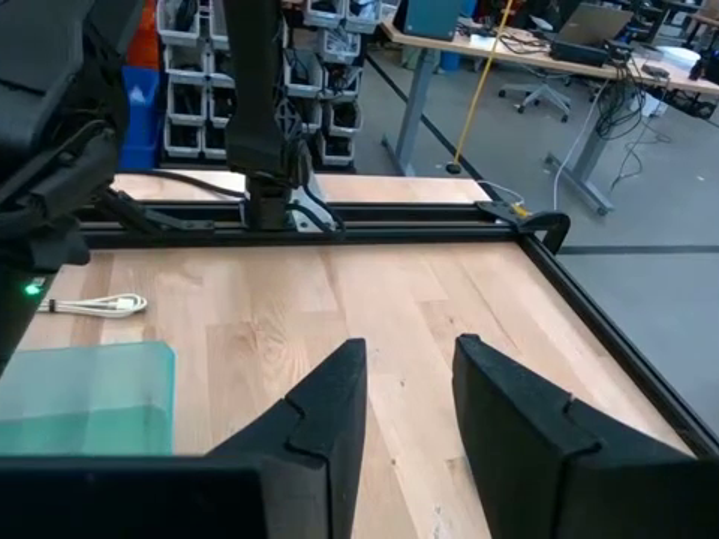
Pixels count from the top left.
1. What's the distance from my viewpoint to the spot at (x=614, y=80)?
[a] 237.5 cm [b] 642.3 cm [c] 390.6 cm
[a]
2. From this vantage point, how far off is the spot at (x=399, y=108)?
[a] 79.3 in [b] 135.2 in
[b]
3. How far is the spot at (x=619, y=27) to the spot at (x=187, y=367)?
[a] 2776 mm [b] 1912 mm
[a]
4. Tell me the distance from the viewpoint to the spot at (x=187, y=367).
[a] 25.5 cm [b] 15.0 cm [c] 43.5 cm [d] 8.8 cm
[c]
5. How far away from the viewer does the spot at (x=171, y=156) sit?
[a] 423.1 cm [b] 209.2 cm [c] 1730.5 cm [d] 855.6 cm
[b]
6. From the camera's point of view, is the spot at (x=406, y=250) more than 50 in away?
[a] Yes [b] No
[b]
